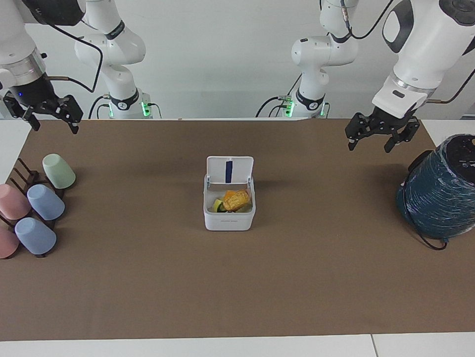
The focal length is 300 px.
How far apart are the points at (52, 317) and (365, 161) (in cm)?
111.0
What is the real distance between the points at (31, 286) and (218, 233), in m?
0.542
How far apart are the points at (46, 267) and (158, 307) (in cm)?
35.1
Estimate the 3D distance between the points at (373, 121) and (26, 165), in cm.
109.6
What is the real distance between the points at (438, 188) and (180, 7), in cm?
134.9
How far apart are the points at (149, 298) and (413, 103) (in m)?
0.770
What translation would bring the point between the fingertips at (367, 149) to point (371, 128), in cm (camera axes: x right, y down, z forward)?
-2.5, -4.0, -7.1
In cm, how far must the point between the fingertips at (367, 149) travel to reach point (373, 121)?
10.6
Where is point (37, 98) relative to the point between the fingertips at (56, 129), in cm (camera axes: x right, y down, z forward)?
2.9, -4.0, -12.2
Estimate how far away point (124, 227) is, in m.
0.950
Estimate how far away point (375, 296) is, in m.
0.845
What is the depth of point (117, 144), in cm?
115.3
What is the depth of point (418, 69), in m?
0.541
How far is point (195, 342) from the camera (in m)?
0.772
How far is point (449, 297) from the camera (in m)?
0.854
